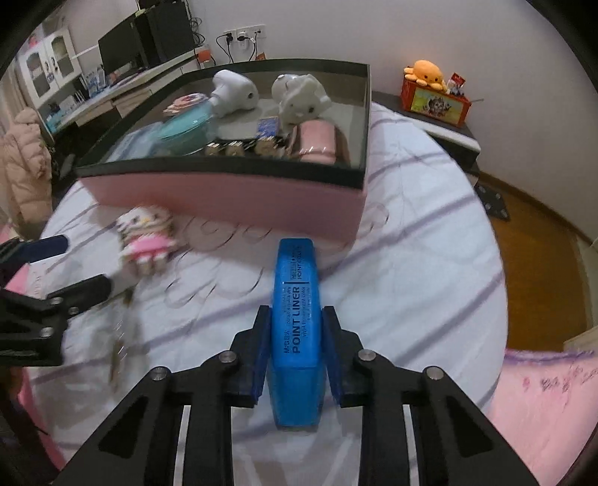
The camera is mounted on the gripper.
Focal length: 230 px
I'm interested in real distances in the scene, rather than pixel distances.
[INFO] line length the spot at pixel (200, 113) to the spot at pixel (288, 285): 18.8 centimeters.
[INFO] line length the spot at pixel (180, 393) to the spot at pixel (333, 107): 29.8 centimeters.
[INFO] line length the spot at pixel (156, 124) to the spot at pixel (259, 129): 13.1 centimeters.
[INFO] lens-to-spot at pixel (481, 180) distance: 112.8 centimeters.
